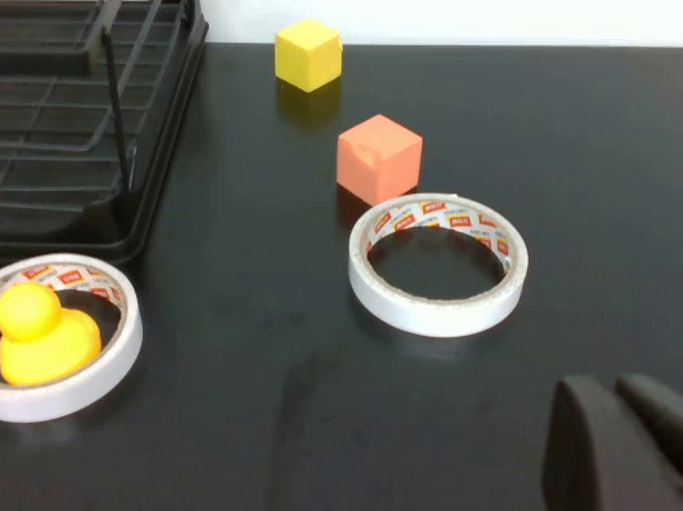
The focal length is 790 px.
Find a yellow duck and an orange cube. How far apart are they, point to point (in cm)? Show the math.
Yellow duck: pixel (39, 333), depth ≈ 38.8 cm
Orange cube: pixel (381, 157), depth ≈ 49.8 cm
Offset in the image plane ≈ 20.4 cm
Depth offset = 49.8 - 38.8 = 11.0 cm
Total distance = √(offset in the image plane² + depth offset²) = √(20.4² + 11.0²) = 23.2 cm
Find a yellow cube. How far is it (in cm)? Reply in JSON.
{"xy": [308, 53], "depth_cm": 60.3}
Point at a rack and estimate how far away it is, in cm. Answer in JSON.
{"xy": [13, 116], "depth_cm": 56.1}
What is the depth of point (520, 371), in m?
0.415
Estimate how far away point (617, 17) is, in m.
0.689
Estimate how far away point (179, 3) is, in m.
0.676
